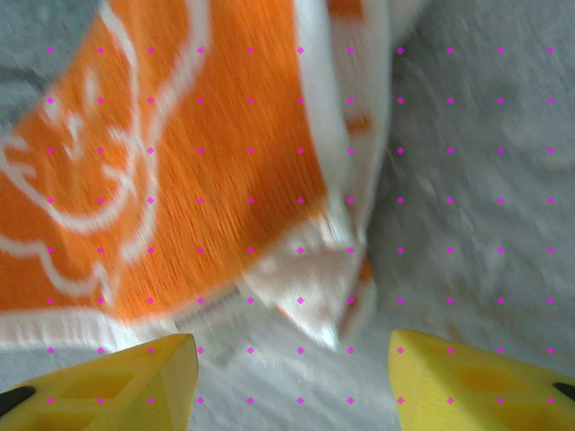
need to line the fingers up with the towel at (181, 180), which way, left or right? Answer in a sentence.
Relative to my fingers, the towel at (181, 180) is on my left.
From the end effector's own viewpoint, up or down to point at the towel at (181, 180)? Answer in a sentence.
In the wrist camera frame, the gripper points at the towel at (181, 180) by going up.
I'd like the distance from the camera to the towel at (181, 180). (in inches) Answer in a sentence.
The camera sees the towel at (181, 180) at a depth of 4.0 in.
